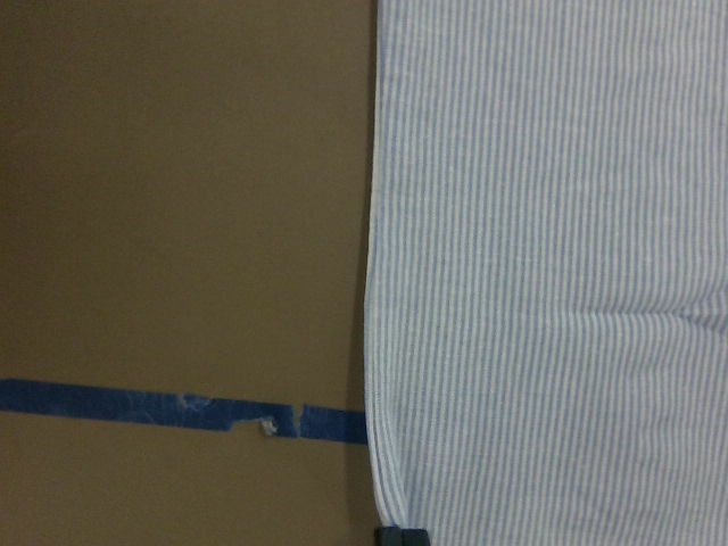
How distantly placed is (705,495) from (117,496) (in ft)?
0.621

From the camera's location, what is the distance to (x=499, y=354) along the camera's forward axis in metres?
0.169

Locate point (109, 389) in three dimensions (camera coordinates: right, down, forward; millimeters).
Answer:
(-77, 34, 160)

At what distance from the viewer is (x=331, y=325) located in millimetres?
165

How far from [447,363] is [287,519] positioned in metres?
0.070

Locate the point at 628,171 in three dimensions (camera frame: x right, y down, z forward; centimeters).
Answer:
(8.6, -3.4, 17.2)

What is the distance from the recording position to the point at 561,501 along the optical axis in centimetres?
17.1

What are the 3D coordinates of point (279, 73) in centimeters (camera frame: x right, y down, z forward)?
(-2.6, -6.2, 16.2)

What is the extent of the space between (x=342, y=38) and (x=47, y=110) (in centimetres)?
9.2

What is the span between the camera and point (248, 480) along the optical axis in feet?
0.536

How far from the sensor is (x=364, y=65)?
16.4 centimetres

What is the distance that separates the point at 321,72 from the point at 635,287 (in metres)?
0.121

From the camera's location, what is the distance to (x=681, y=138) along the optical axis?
0.566 feet

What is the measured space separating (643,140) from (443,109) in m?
0.067

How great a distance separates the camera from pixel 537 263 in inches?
6.66

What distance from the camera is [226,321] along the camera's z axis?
0.162 metres

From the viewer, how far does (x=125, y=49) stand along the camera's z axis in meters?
0.159

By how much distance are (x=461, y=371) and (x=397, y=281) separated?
0.035m
